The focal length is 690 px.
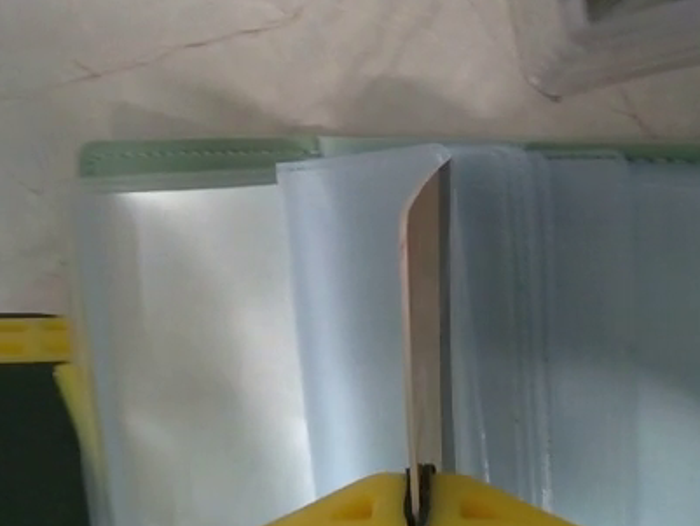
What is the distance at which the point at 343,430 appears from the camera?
0.14 metres

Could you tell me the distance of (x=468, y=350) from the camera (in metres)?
0.12

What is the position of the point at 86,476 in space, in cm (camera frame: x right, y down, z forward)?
(-4.9, 4.0, 13.3)

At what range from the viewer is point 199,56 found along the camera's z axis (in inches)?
5.92

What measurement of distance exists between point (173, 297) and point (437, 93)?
67mm

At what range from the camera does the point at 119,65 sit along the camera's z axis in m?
0.16

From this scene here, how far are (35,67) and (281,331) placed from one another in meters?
0.10

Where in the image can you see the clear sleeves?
[625, 338]

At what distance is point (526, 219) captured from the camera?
0.386 feet

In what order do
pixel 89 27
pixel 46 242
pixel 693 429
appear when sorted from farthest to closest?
pixel 46 242 > pixel 89 27 > pixel 693 429

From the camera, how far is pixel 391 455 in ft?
0.44

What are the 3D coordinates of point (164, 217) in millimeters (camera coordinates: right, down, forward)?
(-37, -9, 143)

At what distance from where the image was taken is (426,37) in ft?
0.40

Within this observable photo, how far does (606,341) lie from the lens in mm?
117

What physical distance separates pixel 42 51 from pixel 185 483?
0.11 metres

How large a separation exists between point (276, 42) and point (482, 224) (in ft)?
0.19

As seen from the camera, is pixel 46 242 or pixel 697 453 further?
pixel 46 242

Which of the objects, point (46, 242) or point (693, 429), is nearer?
point (693, 429)
